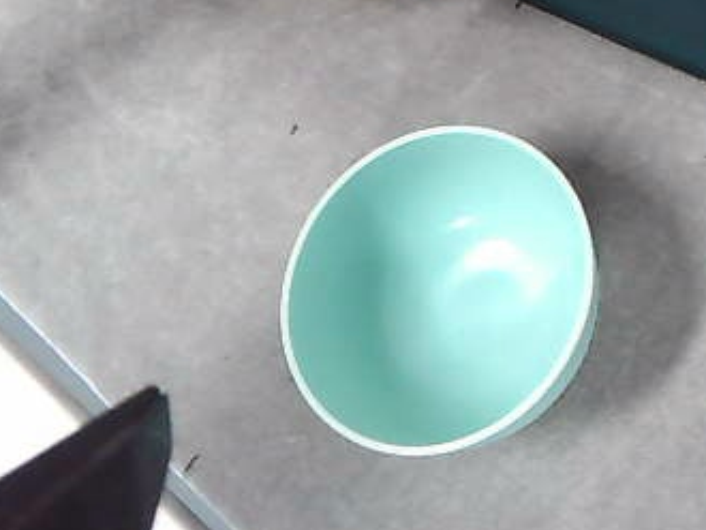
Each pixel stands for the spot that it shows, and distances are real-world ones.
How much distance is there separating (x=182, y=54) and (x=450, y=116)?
169 millimetres

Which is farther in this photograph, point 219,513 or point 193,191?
point 193,191

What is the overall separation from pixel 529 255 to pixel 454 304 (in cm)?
3.6

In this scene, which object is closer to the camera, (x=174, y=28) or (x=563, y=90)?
(x=563, y=90)

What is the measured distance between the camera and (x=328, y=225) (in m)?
0.344

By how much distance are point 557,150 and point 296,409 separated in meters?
0.152

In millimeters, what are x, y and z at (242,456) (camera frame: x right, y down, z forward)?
(-45, 79, 415)

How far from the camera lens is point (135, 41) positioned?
535mm

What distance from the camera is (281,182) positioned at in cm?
45.4

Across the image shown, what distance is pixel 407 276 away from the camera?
378 mm

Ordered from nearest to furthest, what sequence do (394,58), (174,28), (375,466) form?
(375,466)
(394,58)
(174,28)

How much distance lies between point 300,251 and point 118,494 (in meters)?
0.226

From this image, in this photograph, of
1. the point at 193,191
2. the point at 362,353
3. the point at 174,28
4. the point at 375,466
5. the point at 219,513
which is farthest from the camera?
the point at 174,28

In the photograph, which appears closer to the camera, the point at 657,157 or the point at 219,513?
the point at 657,157

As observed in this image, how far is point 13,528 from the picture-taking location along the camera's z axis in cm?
9.2

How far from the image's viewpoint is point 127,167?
0.505 meters

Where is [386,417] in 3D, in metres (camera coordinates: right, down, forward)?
(0.012, 0.052, 0.333)

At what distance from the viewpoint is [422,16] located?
1.463 ft

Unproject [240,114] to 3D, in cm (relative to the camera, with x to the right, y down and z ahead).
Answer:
(-5.5, -7.5, 48.0)

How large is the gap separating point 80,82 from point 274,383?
230mm

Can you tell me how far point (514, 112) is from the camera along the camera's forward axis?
0.405 m

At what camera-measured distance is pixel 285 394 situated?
0.416m

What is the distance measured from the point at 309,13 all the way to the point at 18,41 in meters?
0.203
